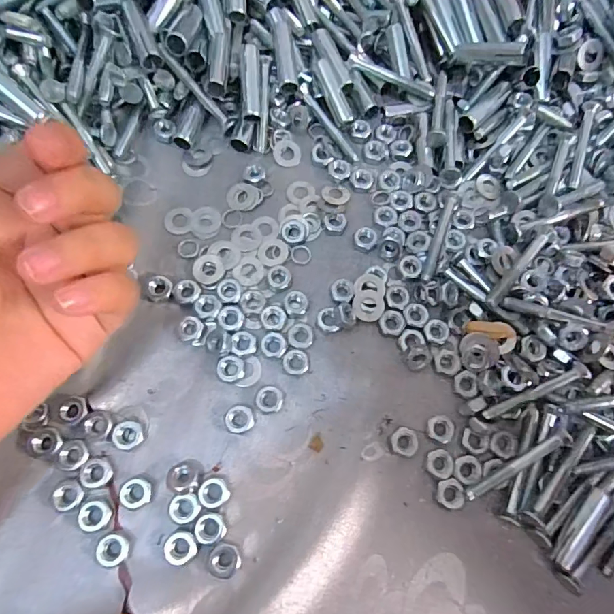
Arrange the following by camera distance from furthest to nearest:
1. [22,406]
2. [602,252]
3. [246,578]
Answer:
1. [602,252]
2. [246,578]
3. [22,406]

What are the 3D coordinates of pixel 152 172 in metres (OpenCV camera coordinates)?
(-0.088, -0.076, 0.257)

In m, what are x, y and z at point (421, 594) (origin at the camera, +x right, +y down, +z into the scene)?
(0.050, 0.127, 0.192)

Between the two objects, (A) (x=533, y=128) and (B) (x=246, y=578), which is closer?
(B) (x=246, y=578)

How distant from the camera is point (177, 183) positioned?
256 millimetres

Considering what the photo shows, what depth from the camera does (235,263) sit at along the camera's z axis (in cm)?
23.9

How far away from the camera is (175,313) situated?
9.08 inches

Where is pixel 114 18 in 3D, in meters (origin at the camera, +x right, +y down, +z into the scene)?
(-0.103, -0.156, 0.246)

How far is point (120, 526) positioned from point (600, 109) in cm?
33.8

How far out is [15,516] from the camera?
19.6 centimetres

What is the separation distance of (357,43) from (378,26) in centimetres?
1.6

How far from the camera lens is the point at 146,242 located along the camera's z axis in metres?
0.244

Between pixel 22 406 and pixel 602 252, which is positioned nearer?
pixel 22 406

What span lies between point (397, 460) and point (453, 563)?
5.0 centimetres

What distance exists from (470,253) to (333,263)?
76 millimetres

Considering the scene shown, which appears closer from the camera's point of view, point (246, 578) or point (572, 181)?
point (246, 578)

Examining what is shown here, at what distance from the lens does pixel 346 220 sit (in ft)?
0.823

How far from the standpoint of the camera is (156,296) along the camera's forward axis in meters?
0.228

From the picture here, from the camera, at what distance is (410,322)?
0.758 feet

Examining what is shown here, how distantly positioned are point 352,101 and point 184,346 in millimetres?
183

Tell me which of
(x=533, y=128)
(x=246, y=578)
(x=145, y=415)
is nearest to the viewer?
(x=246, y=578)

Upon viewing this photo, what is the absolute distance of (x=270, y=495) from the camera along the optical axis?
202 mm

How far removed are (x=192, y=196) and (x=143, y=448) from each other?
0.448 ft
